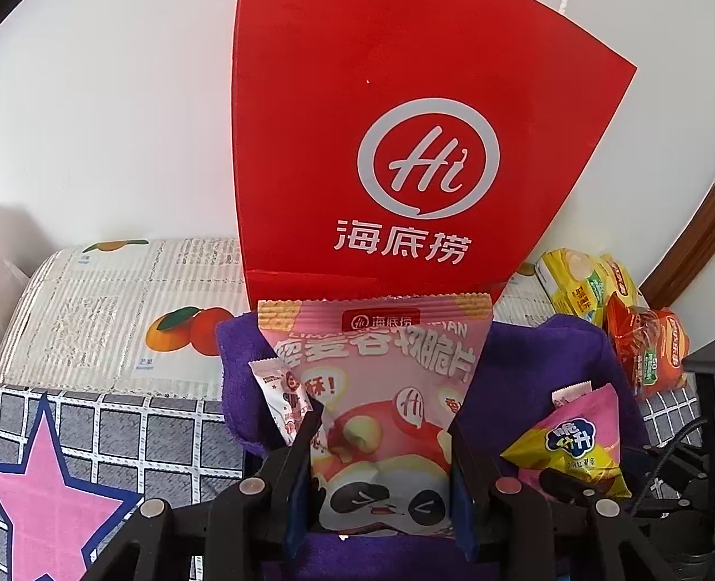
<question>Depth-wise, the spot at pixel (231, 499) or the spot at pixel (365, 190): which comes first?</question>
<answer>the spot at pixel (231, 499)</answer>
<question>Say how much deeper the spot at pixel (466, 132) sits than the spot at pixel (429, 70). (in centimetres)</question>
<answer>2.7 cm</answer>
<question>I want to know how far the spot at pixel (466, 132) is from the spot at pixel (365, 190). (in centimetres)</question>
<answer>6.9 cm</answer>
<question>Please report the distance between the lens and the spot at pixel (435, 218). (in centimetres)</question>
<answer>21.7 cm</answer>
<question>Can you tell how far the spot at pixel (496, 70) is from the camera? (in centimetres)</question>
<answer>14.0 cm</answer>
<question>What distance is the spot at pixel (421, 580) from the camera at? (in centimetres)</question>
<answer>15.3 cm</answer>
